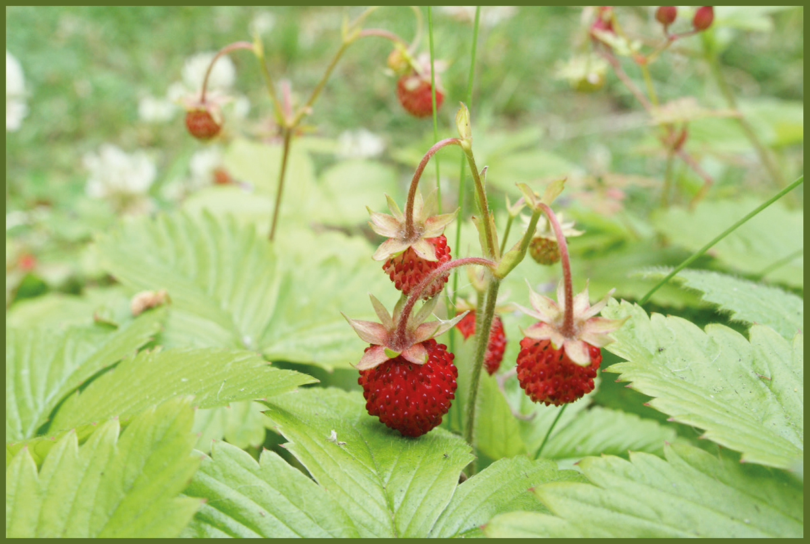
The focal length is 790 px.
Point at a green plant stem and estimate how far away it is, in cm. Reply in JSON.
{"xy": [462, 158], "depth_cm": 11.8}
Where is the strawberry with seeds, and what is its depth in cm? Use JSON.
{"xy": [412, 243], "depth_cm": 10.9}
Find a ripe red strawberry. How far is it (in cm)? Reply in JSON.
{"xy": [406, 366], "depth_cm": 10.7}
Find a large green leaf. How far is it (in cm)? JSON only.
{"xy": [663, 500], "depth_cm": 9.7}
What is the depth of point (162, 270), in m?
0.168
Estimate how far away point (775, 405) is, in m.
0.108
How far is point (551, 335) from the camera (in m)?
0.101
